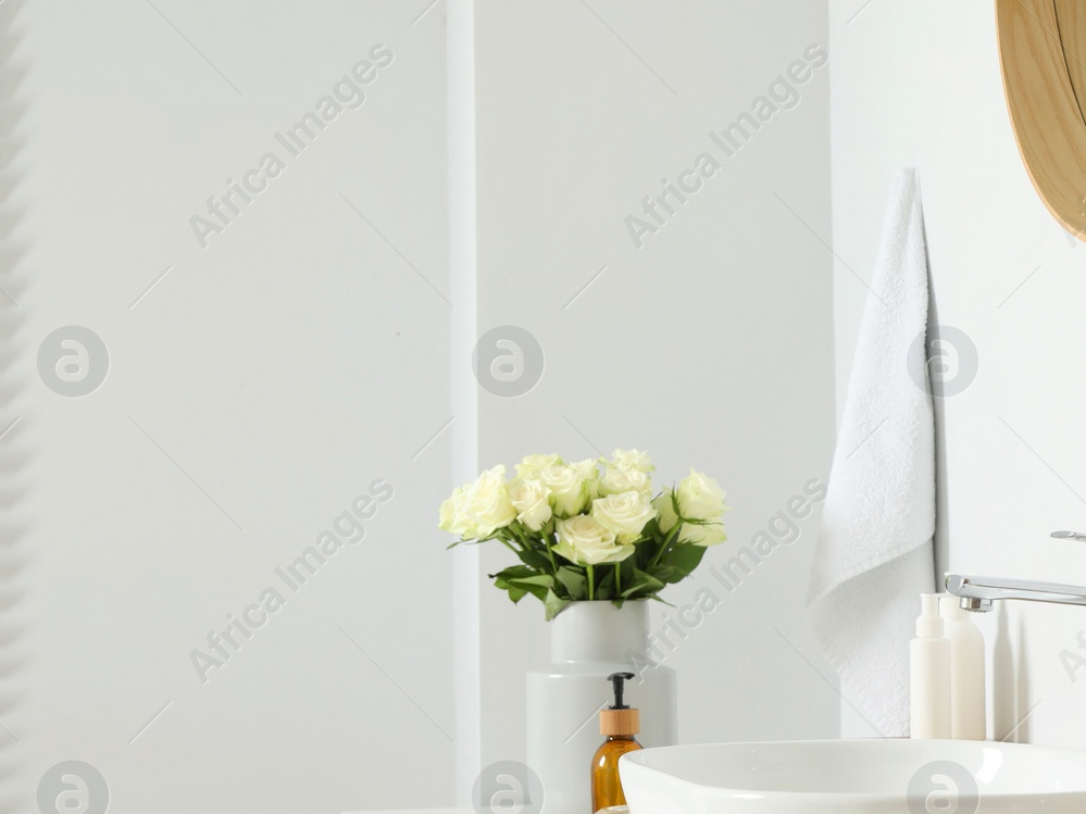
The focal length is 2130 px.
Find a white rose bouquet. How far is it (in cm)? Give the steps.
Location: (587, 527)
Opposite edges: (441, 524), (723, 530)
Size in the image = √((723 − 441)² + (530 − 524)²) = 282 px
Real size ≈ 24.4 cm
Distance = focal length × real size / size in the image = 2130 × 24.4 / 282 = 184.3 cm
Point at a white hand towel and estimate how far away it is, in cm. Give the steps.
Location: (879, 487)
Opposite edges: (864, 716), (906, 174)
Size in the image = √((906 − 864)² + (716 − 174)²) = 544 px
Real size ≈ 50.4 cm
Distance = focal length × real size / size in the image = 2130 × 50.4 / 544 = 197.3 cm
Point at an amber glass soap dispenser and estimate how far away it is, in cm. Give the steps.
Location: (613, 744)
Opposite edges: (601, 809), (626, 673)
Size in the image = √((626 − 601)² + (809 − 673)²) = 138 px
Real size ≈ 11.3 cm
Distance = focal length × real size / size in the image = 2130 × 11.3 / 138 = 174.4 cm
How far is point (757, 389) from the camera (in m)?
2.291
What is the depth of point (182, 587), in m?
2.404
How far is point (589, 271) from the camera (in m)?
2.233
